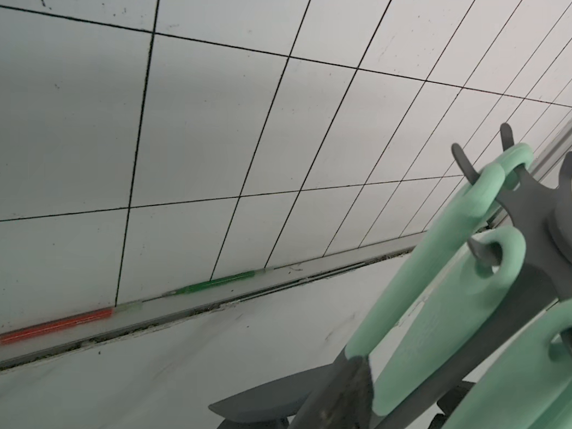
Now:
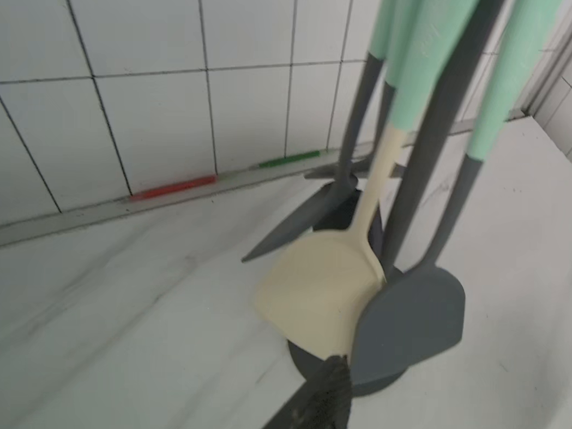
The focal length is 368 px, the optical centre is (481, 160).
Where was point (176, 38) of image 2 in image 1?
[95, 181]
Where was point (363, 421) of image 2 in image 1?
out of view
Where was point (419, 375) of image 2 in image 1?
out of view
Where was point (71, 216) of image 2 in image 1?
out of view
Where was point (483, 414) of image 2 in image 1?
out of view
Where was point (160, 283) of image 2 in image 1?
out of view
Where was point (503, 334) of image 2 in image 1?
out of view
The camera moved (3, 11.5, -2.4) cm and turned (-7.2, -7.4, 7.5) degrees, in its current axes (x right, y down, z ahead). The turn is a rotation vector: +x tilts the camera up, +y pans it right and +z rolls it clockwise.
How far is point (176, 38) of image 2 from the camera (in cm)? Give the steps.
Same point in image 1: (95, 181)
Lens distortion: small, but non-square pixels can throw off triangulation
Depth ≈ 32.9 cm
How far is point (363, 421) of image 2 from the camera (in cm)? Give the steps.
Same point in image 1: out of view, so can't triangulate
Depth ≈ 34.0 cm
